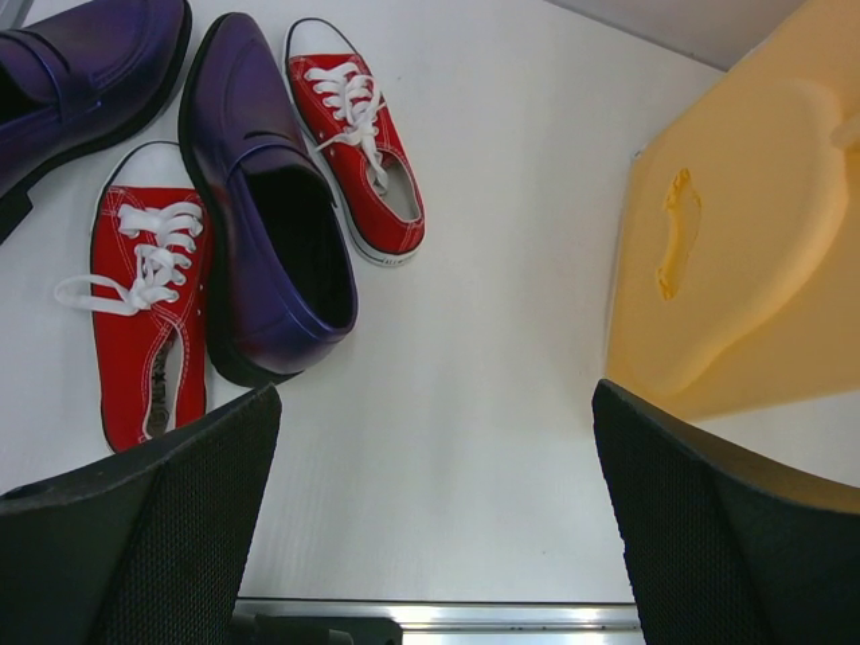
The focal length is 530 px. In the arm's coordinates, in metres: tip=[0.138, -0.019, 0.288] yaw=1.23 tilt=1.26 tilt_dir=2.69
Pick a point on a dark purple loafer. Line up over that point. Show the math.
Dark purple loafer: pixel (282, 305)
Going straight down, the gripper lands at: (311, 473)
Offset right in the image ~ -0.038 m
Offset up in the image ~ 0.093 m
Image right, in the arm's axes = (cos(yaw), sin(yaw)) = (cos(1.23), sin(1.23)) = (0.334, 0.942)
Image up, in the arm's axes = (-sin(yaw), cos(yaw)) = (-0.942, 0.334)
Move = offset right * image right + offset up * image up = -0.038 * (0.334, 0.942) + 0.093 * (-0.942, 0.334) = (-0.100, -0.005) m
Target = tip + move = (0.138, -0.019) + (-0.100, -0.005) = (0.038, -0.024) m
Length of the move = sqrt((-0.100)**2 + (-0.005)**2) = 0.100 m
Lined up to begin with (within 0.02 m)? 0.100 >= 0.02, so no
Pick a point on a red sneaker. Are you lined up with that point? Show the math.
Red sneaker: pixel (339, 101)
Going straight down, the gripper lands at: (311, 473)
Offset right in the image ~ -0.009 m, ignoring height (the point only appears right of the landing spot because of the viewpoint)
Offset up in the image ~ 0.311 m
Image right, in the arm's axes = (cos(yaw), sin(yaw)) = (cos(1.23), sin(1.23)) = (0.334, 0.942)
Image up, in the arm's axes = (-sin(yaw), cos(yaw)) = (-0.942, 0.334)
Move = offset right * image right + offset up * image up = -0.009 * (0.334, 0.942) + 0.311 * (-0.942, 0.334) = (-0.296, 0.095) m
Target = tip + move = (0.138, -0.019) + (-0.296, 0.095) = (-0.158, 0.076) m
Length of the move = sqrt((-0.296)**2 + 0.095**2) = 0.311 m
Lined up (within 0.02 m)? 0.311 >= 0.02, so no
